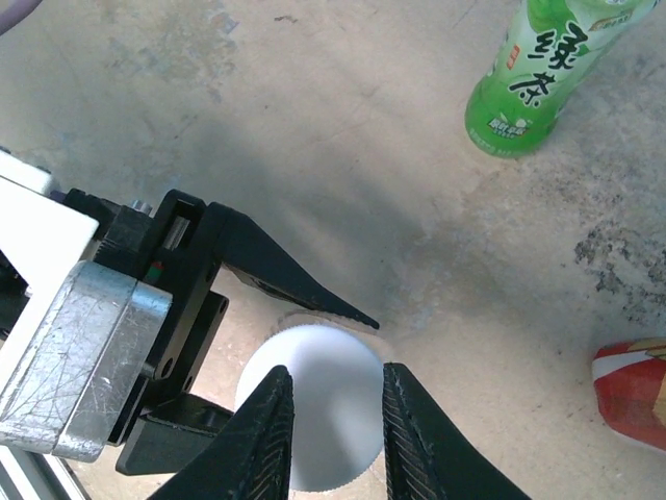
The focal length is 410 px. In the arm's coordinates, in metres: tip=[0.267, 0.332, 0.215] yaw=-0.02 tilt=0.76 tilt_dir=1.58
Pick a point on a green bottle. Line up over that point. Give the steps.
Green bottle: at (558, 39)
Going straight down, the gripper lands at: (340, 385)
Offset right in the image ≈ 0.116 m
Offset up in the image ≈ 0.170 m
Image right, in the arm's axes = (cos(yaw), sin(yaw)) = (cos(-0.02), sin(-0.02)) = (1.000, -0.020)
Image up, in the arm's axes = (-sin(yaw), cos(yaw)) = (0.020, 1.000)
Move = offset right × image right + offset up × image up = 0.116 × (1.000, -0.020) + 0.170 × (0.020, 1.000) = (0.119, 0.168) m
Goal = tip + move = (0.267, 0.332) + (0.119, 0.168) = (0.386, 0.500) m
Length of the move = √(0.119² + 0.168²) = 0.206 m
Lined up to begin with (within 0.02 m)? 0.206 ≥ 0.02, so no
